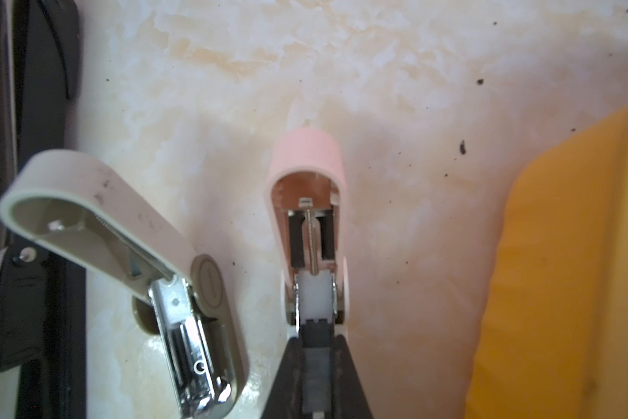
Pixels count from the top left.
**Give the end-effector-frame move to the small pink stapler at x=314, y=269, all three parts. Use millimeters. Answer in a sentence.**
The displacement from the fingertips to the small pink stapler at x=314, y=269 in the end-effector frame is 1 millimeter right, 25 millimeters up and 13 millimeters forward.

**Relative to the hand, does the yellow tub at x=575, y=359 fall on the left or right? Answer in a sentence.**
For alignment with the yellow tub at x=575, y=359, the direction of travel is right.

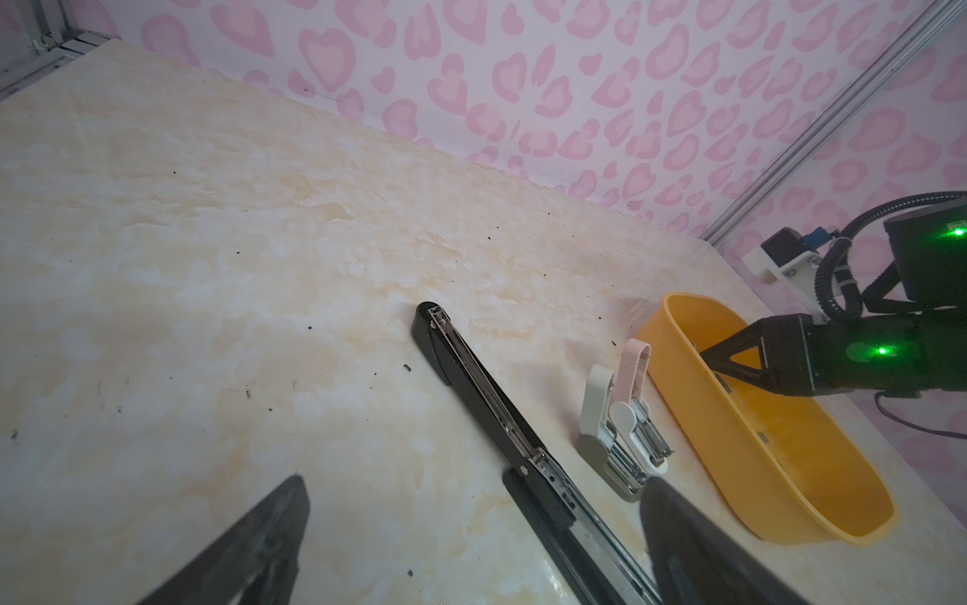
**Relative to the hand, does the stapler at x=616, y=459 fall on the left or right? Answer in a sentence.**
For alignment with the stapler at x=616, y=459, the direction of travel is right.

